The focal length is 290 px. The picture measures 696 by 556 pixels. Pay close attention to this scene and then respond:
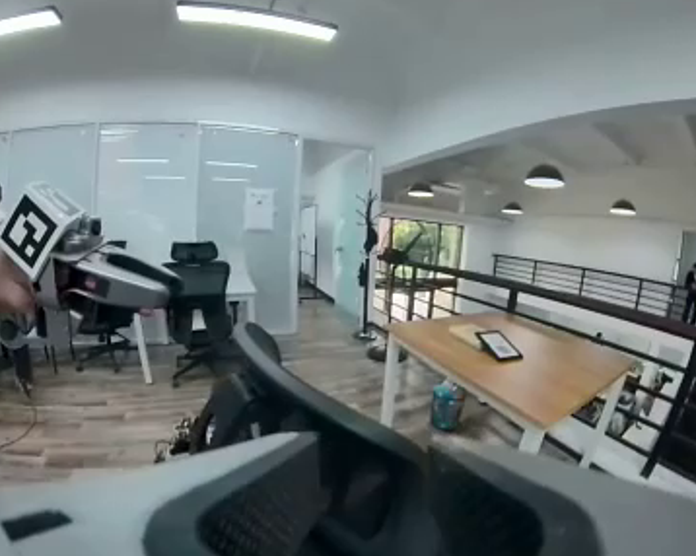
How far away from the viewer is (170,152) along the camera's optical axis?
108.44 inches

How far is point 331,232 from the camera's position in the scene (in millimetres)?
5001

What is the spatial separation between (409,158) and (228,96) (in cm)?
213.2

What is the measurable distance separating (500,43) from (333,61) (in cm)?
198.2

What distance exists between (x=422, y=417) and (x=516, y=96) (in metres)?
2.568

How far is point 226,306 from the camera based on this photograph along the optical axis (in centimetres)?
241.0

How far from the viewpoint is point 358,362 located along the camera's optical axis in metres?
2.936

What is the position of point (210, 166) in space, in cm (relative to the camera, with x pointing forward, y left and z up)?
(297.0, 149.0, 121.5)

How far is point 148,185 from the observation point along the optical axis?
8.956 ft

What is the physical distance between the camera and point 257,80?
114.65 inches

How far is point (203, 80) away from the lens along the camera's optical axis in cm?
271.2

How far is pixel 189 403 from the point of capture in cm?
196.4

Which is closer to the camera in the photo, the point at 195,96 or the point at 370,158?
the point at 195,96

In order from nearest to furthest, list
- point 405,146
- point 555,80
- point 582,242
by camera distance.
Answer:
1. point 555,80
2. point 405,146
3. point 582,242

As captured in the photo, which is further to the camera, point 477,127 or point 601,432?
point 477,127

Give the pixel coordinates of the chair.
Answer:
[350, 549]

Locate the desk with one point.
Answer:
(523, 366)

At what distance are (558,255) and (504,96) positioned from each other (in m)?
6.212

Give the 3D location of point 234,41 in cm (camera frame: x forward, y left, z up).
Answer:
(267.6, 128.6, 260.0)
